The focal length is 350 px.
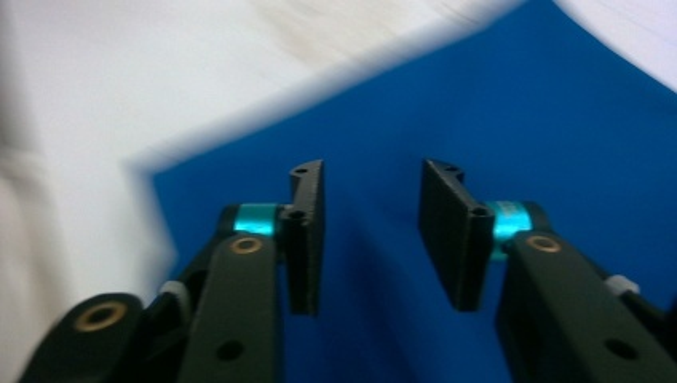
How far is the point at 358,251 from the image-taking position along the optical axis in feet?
0.483

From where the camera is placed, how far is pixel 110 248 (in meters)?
0.152

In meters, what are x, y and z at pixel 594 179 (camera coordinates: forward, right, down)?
(0.151, 0.113, -0.006)

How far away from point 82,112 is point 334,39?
0.461 feet

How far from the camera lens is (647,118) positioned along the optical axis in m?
0.157

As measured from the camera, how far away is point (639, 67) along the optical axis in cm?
16.8

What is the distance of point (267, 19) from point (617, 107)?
0.187 metres

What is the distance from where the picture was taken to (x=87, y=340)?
2.02 inches

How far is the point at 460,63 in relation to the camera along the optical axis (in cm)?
17.4

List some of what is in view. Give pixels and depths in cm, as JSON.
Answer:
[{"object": "blue cloth", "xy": [559, 120], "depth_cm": 16.0}]

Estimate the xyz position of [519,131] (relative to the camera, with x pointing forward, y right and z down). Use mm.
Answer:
(160, 85, -28)

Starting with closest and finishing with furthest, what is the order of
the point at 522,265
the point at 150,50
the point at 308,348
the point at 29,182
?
the point at 522,265, the point at 308,348, the point at 29,182, the point at 150,50

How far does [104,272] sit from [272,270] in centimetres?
12.3

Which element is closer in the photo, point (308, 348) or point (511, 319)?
point (511, 319)

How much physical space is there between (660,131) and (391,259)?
0.135m

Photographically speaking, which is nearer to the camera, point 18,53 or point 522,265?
point 522,265

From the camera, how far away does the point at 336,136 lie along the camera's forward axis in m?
0.167

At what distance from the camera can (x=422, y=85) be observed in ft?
0.562
